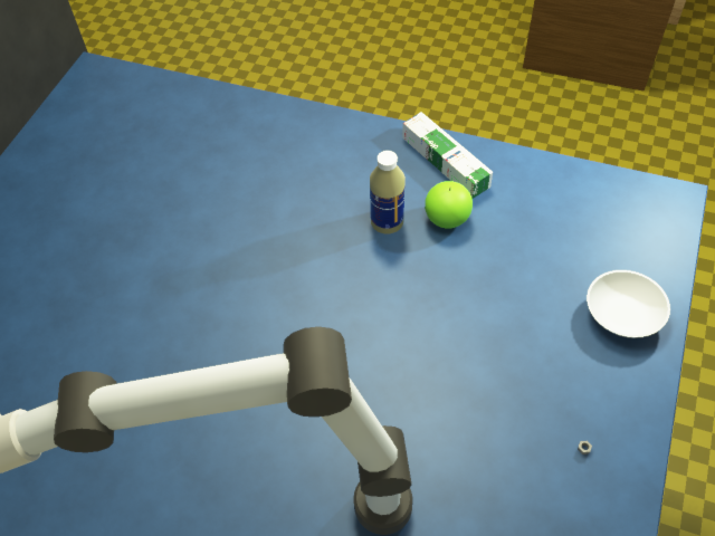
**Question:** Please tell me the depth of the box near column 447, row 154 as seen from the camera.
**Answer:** It's roughly 4.6 feet from the lens.

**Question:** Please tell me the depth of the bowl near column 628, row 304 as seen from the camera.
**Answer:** It's roughly 4.1 feet from the lens.

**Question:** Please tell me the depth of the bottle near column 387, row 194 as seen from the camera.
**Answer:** It's roughly 4.2 feet from the lens.

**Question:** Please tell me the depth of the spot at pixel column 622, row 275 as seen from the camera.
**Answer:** It's roughly 4.2 feet from the lens.

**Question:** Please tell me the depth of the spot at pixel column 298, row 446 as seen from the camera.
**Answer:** It's roughly 3.7 feet from the lens.

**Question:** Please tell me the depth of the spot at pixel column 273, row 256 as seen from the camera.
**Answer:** It's roughly 4.4 feet from the lens.

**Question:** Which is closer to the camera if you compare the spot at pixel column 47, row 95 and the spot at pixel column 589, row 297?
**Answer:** The spot at pixel column 589, row 297 is closer to the camera.

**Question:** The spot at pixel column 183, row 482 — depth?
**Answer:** About 3.7 feet.

